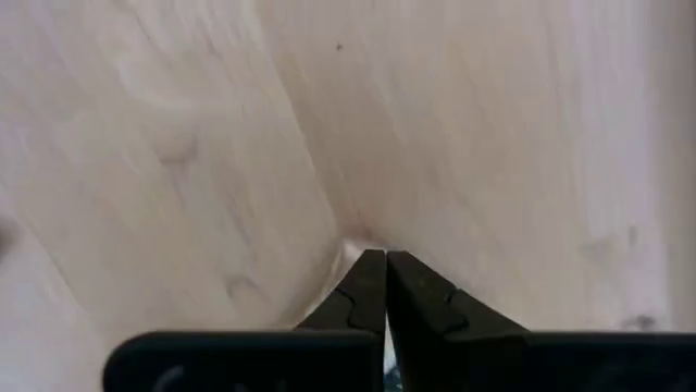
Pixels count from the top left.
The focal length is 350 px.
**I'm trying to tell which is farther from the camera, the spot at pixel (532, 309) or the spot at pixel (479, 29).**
The spot at pixel (532, 309).

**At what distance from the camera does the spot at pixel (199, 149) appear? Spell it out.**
Eleven centimetres.

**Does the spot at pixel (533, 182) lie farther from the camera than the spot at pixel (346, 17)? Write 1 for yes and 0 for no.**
1

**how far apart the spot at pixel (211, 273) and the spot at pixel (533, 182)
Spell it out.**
Thirteen centimetres.

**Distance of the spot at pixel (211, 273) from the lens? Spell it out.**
Thirteen centimetres.

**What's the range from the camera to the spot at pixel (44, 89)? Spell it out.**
Ten centimetres.

